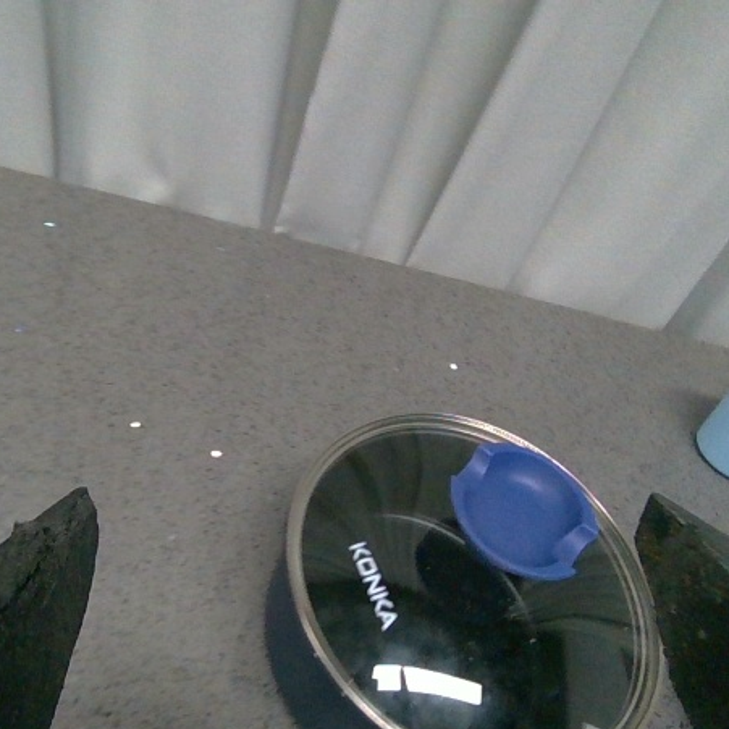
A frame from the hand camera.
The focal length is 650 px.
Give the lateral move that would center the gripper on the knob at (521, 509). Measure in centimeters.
7.8 centimeters to the right.

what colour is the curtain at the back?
White or light grey

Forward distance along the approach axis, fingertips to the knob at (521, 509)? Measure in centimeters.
About 12.3 centimeters.

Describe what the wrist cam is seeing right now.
A dark pot with a glass lid marked KONKA sits on a speckled grey surface, with a blue handle piece on the lid. Dark gripper fingers show at the left and right edges, and part of a light blue object is cut off at the right. A pale curtain hangs behind the surface.

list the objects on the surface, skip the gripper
Lidded pot with a blue piece on top, partly visible light blue object

